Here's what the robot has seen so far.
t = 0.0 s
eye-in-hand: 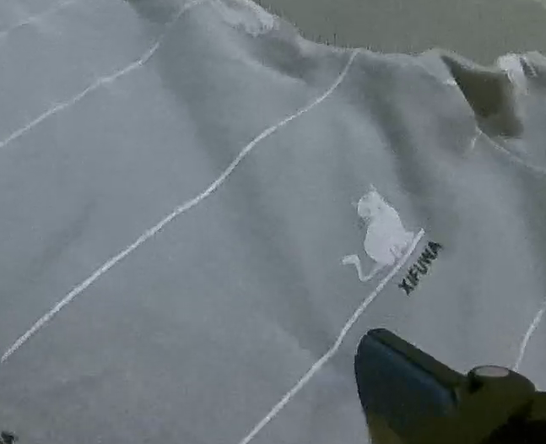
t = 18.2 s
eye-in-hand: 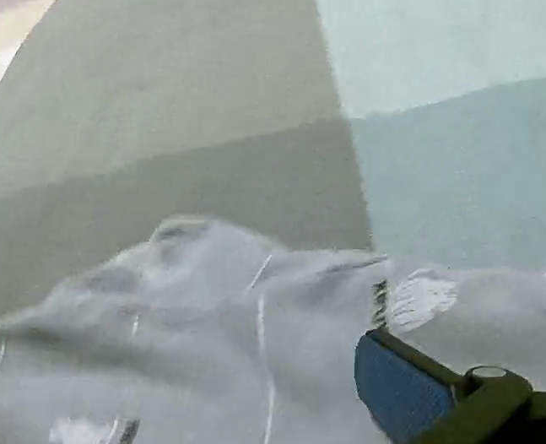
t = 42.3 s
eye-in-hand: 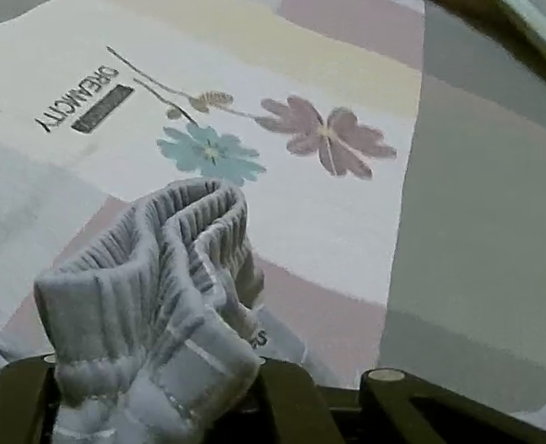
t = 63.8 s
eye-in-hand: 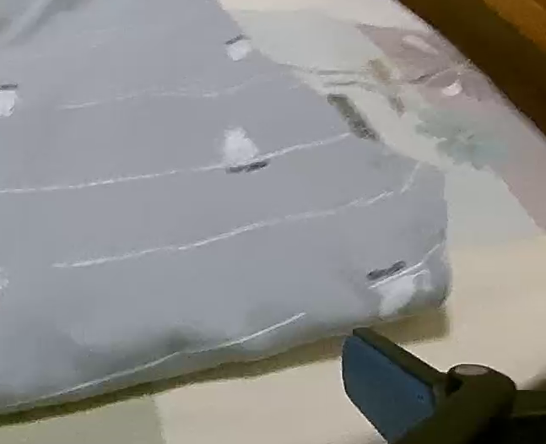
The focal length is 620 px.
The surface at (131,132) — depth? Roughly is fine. 27 centimeters
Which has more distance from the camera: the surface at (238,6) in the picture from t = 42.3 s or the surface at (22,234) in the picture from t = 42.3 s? The surface at (238,6) in the picture from t = 42.3 s
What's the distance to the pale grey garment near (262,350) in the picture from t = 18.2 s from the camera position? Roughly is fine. 18 centimeters
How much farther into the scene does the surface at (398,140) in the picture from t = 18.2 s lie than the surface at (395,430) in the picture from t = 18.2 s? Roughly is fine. 13 centimeters
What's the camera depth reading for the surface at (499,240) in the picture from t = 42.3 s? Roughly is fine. 45 centimeters
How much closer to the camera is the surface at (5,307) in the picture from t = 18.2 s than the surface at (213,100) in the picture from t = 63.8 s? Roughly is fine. 7 centimeters
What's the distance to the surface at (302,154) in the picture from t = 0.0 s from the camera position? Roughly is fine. 18 centimeters
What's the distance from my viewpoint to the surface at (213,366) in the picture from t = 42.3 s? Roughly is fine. 9 centimeters
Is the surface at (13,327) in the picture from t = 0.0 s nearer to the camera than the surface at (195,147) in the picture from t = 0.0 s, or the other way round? The surface at (13,327) in the picture from t = 0.0 s
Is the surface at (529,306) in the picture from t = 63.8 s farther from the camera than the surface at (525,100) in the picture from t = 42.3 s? No
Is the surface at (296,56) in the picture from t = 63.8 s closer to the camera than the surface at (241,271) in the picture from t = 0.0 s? No
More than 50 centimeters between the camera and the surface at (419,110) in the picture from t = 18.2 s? No
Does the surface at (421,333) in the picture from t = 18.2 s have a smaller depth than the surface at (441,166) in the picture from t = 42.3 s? Yes
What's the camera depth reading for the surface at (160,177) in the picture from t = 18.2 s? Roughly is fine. 27 centimeters
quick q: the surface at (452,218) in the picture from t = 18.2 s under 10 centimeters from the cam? No
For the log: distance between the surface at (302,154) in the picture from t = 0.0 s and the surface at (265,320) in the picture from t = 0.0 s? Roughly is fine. 5 centimeters
